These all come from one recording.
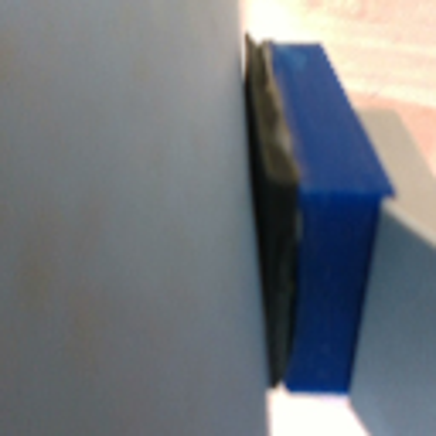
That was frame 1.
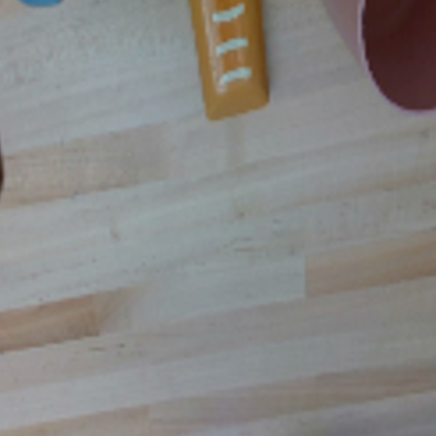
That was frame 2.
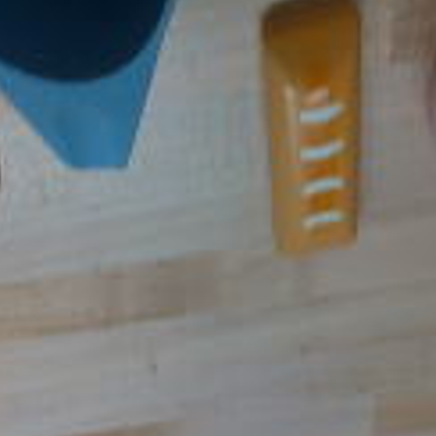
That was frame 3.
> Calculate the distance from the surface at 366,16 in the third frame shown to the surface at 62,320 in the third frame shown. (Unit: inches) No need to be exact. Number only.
8
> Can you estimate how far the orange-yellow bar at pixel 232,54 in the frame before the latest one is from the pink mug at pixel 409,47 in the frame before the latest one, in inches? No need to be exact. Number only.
4
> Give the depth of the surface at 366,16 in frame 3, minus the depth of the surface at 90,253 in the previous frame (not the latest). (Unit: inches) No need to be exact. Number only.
-6
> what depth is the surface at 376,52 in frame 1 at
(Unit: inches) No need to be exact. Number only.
11
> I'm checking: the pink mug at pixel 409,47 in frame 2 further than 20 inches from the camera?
nope
